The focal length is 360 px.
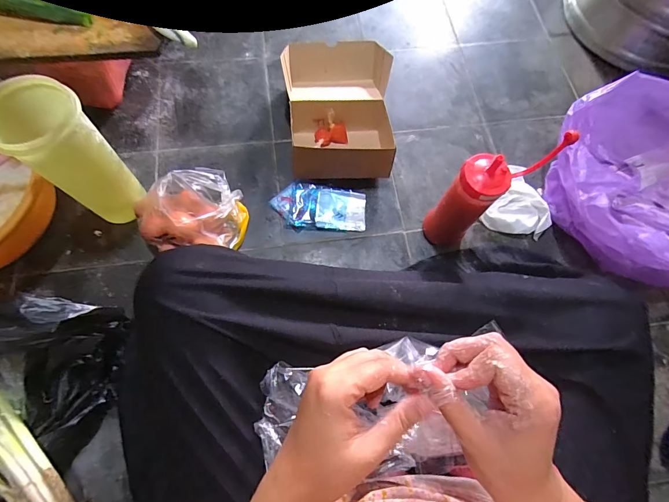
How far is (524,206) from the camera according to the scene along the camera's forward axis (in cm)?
59.5

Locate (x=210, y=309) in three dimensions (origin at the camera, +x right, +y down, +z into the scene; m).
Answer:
(-0.119, 0.056, 0.342)

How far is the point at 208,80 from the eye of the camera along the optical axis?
0.669m

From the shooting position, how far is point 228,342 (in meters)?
0.341

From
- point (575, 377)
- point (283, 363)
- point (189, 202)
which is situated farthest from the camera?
point (189, 202)

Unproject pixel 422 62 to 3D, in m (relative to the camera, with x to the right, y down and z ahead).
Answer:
(0.178, -0.384, 0.724)

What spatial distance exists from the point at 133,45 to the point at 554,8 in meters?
0.878

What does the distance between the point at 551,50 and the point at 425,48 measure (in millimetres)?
270

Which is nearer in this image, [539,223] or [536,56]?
[539,223]

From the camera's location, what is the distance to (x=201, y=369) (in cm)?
33.0

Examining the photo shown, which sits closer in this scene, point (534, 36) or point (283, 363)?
point (283, 363)

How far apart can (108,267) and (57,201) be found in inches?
5.22

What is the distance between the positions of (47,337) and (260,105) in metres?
0.487

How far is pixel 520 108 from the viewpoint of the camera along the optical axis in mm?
680

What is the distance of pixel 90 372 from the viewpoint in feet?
1.465

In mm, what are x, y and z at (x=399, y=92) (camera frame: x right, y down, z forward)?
(125, -306, 688)

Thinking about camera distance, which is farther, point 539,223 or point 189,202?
point 539,223

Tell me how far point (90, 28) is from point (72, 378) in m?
0.464

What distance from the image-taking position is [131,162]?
0.598 meters

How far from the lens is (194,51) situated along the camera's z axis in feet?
2.258

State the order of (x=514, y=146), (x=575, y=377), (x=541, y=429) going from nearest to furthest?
(x=541, y=429) → (x=575, y=377) → (x=514, y=146)

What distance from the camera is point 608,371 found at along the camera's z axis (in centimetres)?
39.3

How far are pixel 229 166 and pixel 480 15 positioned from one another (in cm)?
65.0
